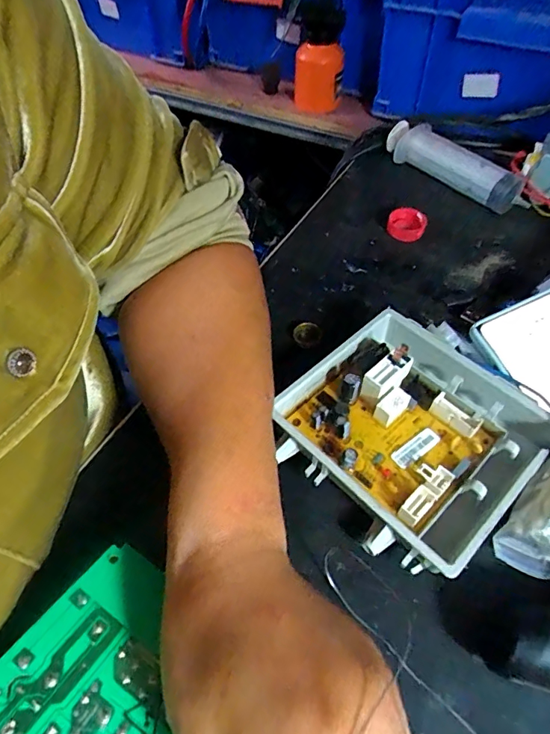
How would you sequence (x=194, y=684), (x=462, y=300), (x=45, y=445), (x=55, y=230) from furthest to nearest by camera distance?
(x=462, y=300), (x=45, y=445), (x=55, y=230), (x=194, y=684)

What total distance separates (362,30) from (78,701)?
0.70 metres

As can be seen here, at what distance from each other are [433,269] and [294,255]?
109 millimetres

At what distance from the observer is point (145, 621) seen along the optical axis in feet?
0.63

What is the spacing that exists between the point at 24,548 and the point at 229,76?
2.413ft

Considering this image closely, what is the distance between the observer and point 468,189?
0.41 meters

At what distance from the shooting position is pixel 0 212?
0.478ft

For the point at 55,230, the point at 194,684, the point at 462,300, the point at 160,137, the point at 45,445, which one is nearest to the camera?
the point at 194,684

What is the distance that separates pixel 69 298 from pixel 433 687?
0.730 ft

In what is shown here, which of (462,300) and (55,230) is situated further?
(462,300)

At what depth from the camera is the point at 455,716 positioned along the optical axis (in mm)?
193

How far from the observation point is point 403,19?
0.52m

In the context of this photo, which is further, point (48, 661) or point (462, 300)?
point (462, 300)

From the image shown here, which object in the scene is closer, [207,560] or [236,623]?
[236,623]

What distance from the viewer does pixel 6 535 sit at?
0.578ft

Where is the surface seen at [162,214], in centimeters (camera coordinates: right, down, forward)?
(-5.9, -8.0, 23.8)

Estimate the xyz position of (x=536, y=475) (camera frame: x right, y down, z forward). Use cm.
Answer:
(13.3, 5.5, 23.1)

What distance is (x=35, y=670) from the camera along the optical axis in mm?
170

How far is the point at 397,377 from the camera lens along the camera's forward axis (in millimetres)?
261

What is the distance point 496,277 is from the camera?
1.137 ft

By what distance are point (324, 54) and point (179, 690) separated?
2.079 ft

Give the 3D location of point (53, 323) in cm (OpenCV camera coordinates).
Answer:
(-8.1, -1.6, 16.8)
